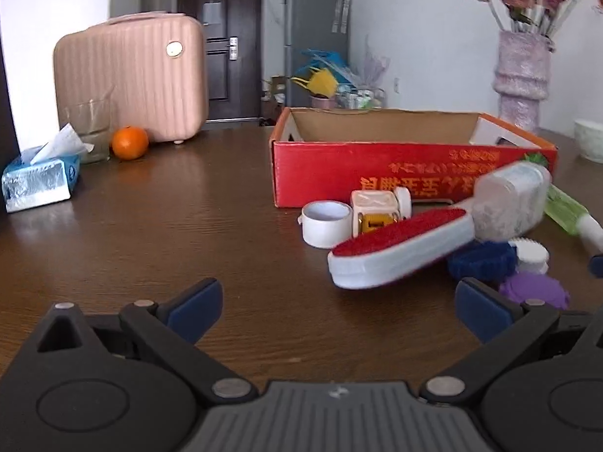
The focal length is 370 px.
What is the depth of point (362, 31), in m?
2.694
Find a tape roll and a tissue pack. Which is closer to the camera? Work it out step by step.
Tape roll: pixel (325, 222), depth ~ 29.5 cm
Tissue pack: pixel (41, 180), depth ~ 34.7 cm
Comparison: 29.5 < 34.7
Closer to the camera: tape roll
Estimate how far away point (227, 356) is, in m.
0.186
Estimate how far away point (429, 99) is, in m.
1.700
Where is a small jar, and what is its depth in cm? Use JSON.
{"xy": [376, 212], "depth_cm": 30.4}
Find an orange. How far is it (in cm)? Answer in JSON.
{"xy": [129, 143], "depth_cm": 51.7}
